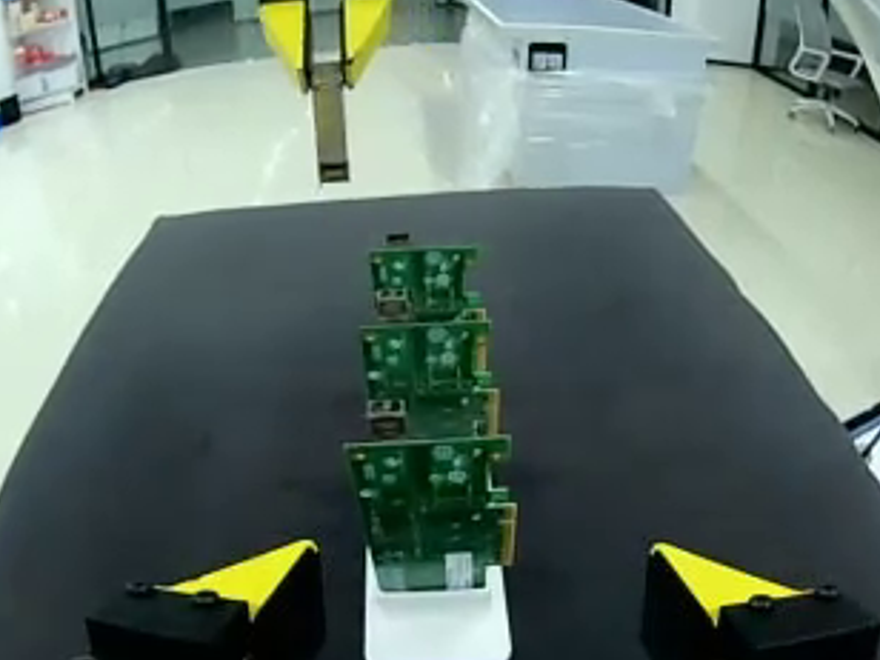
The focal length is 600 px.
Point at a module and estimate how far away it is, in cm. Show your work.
Position in the image: (441, 518)
Endpoints: (365, 519), (516, 510)
Apparent size = sqrt((516 - 365)**2 + (519 - 510)**2) = 151 px
Actual size ~ 6.7 cm
Distance = focal length * actual size / apparent size = 600 * 6.7 / 151 = 26.6 cm
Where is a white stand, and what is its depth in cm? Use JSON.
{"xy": [415, 632], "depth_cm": 30.2}
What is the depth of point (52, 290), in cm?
202.3
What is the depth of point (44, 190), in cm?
288.1
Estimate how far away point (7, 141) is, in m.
3.80
